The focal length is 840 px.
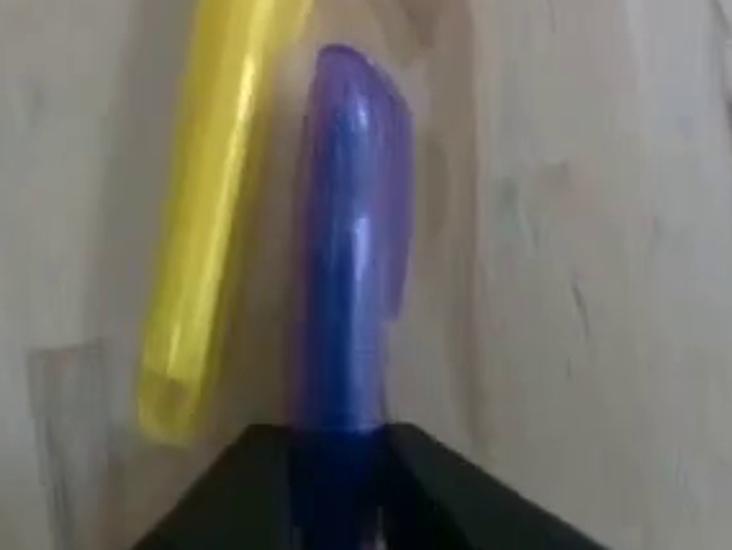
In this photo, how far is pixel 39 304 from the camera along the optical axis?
106mm

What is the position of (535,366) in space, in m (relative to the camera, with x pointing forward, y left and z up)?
(0.113, -0.022, -0.012)

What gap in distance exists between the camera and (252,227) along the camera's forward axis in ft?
0.360

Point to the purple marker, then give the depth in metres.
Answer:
(345, 255), 0.099 metres

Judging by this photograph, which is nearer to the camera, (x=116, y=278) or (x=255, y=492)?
(x=255, y=492)

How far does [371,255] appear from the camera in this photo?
0.102 metres

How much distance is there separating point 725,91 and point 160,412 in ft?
0.286

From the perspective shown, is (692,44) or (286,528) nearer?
(286,528)

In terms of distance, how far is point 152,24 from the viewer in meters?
0.112

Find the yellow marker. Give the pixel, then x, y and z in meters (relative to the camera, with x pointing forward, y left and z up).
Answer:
(219, 152), at (0.106, 0.019, 0.015)

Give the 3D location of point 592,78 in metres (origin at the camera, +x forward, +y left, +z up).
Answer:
(0.119, -0.030, 0.026)

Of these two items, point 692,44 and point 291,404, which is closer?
point 291,404

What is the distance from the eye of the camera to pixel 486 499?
84mm

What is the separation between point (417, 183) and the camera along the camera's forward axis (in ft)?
0.374

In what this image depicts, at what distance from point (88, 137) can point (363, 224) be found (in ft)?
0.129

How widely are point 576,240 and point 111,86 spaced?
6.5 cm

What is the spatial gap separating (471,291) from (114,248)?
0.048 meters

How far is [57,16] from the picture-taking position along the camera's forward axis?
11.0cm

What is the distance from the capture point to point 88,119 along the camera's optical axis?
10.9 centimetres
